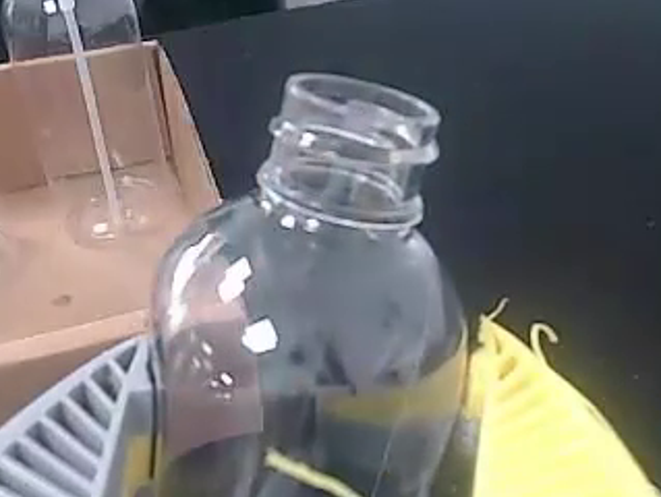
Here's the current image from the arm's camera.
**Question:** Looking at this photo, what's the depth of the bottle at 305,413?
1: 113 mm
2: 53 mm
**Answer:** 1: 113 mm

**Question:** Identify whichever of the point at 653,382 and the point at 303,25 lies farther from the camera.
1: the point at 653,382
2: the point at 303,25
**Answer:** 2: the point at 303,25

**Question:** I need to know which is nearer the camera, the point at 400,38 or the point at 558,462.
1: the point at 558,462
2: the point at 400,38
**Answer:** 1: the point at 558,462

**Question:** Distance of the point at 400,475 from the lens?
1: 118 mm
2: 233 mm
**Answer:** 1: 118 mm

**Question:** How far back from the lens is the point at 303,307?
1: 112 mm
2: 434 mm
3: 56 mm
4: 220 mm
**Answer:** 1: 112 mm

